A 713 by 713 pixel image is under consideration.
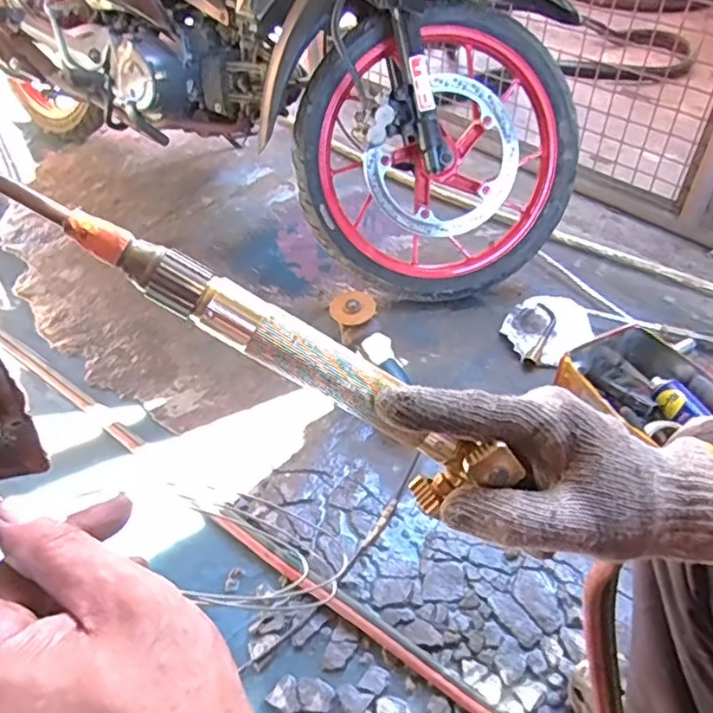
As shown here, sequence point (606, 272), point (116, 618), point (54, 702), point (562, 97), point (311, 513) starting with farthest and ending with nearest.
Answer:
point (606, 272) → point (562, 97) → point (311, 513) → point (116, 618) → point (54, 702)

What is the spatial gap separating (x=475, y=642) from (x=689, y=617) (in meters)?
0.390

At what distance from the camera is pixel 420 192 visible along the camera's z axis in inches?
48.10

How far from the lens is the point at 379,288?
4.148ft

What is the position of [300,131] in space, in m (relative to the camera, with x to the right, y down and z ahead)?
(-0.104, -0.420, 1.169)

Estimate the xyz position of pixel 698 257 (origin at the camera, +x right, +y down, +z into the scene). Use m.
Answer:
(0.769, -0.223, 1.403)

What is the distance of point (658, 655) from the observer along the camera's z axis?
0.548 meters

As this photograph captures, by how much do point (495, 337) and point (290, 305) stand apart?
1.363 feet

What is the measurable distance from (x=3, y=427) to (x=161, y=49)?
126.0 cm

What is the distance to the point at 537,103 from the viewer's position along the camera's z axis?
1189 mm

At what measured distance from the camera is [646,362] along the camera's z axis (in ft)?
3.642

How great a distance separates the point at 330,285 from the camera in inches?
52.40

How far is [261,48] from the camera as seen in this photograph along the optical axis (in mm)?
1312

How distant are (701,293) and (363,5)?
85.7 centimetres

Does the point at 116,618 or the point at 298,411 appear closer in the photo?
the point at 116,618

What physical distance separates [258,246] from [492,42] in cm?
65.8

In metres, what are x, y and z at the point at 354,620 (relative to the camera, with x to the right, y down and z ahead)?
(-0.003, 0.337, 0.797)

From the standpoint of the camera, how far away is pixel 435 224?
3.955 ft

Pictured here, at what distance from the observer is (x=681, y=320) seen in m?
1.239

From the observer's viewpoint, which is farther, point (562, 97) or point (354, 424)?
point (562, 97)

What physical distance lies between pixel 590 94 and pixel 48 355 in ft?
4.336

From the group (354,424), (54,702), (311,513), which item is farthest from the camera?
(354,424)

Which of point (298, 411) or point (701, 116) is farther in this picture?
point (701, 116)
